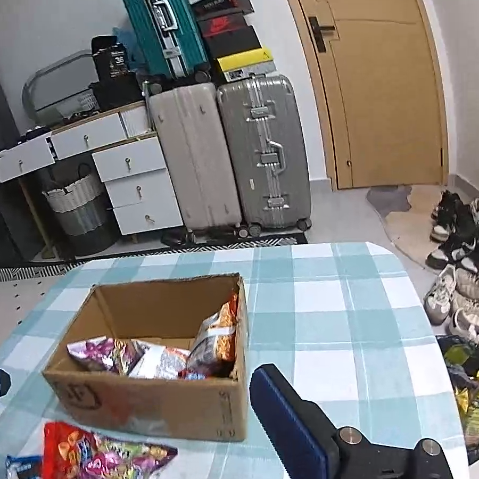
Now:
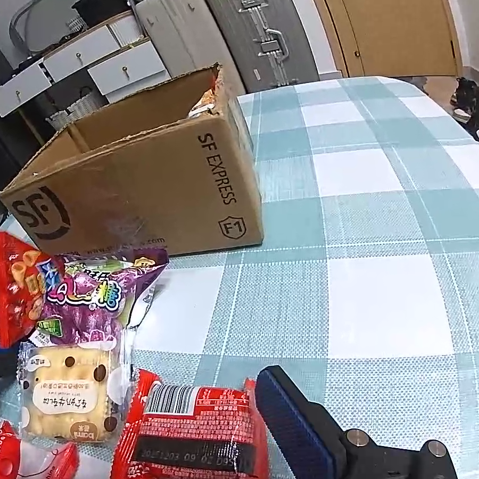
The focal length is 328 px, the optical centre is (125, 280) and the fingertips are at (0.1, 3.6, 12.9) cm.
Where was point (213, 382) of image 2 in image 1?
out of view
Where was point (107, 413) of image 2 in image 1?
out of view
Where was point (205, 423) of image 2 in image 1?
out of view
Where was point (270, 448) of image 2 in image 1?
out of view
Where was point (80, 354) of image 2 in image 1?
out of view
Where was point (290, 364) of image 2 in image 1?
out of view
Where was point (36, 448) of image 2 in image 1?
out of view
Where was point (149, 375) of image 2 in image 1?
out of view
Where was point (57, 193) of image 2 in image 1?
[96, 390]
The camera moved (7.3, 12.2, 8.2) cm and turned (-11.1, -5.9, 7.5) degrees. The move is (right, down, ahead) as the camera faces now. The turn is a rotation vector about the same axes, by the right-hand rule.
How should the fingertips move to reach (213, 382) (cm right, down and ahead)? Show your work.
In image 1: out of view, so can't triangulate
Depth by eye ≈ 18.4 cm
Right of the camera ≈ 5.3 cm
Down from the camera ≈ 6.1 cm
Offset = (right, down, depth) - fingertips = (5.3, 6.1, 18.4) - (0.1, 3.6, 12.9) = (5.2, 2.5, 5.5) cm
Would closing now pinch that exact spot? no
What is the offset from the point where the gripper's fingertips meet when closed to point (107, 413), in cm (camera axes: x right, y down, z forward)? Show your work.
In image 1: out of view, so can't triangulate
Depth by eye ≈ 18.0 cm
Right of the camera ≈ -1.1 cm
Down from the camera ≈ 7.8 cm
Offset = (right, down, depth) - fingertips = (-1.1, 7.8, 18.0) - (0.1, 3.6, 12.9) = (-1.2, 4.2, 5.1) cm
Would closing now pinch that exact spot? no
